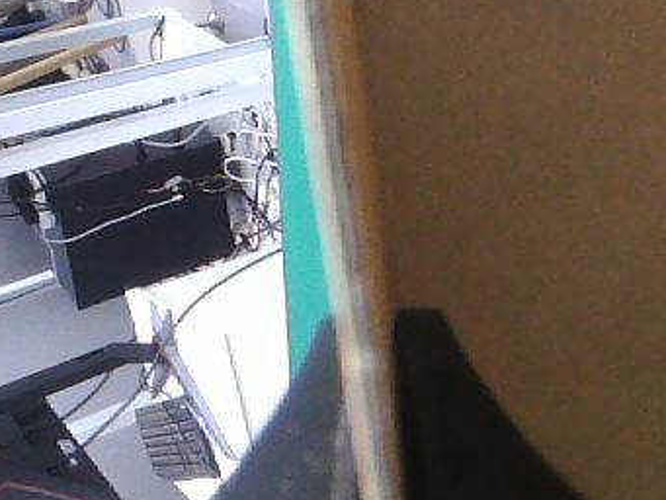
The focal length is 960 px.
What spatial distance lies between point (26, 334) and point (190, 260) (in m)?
1.119

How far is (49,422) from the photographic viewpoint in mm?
1641

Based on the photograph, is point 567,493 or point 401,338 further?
point 401,338

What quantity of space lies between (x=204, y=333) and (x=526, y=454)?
1.458 meters

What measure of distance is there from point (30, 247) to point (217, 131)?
1.433 metres

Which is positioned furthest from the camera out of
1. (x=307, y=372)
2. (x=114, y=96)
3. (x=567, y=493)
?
(x=114, y=96)

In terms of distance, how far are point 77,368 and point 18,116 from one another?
43.0cm

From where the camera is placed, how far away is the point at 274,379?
5.062 feet

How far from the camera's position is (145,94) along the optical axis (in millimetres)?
1720

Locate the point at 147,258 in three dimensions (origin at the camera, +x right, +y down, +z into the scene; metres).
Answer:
(-0.408, 0.017, 2.173)

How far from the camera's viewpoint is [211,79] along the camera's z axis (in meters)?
1.768

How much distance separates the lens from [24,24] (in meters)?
3.099

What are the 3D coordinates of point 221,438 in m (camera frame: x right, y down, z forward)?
(-0.172, 0.291, 1.574)

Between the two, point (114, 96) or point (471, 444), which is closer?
point (471, 444)

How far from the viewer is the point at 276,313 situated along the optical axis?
1563 millimetres

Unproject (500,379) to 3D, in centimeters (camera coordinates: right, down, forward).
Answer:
(2.9, 2.2, 17.0)

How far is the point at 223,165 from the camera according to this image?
219.2 centimetres

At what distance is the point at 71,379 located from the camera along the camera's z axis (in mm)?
1659

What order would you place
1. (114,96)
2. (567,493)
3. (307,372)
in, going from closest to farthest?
(567,493) → (307,372) → (114,96)

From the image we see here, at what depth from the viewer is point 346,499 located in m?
0.081

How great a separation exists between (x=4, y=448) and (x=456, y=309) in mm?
1554
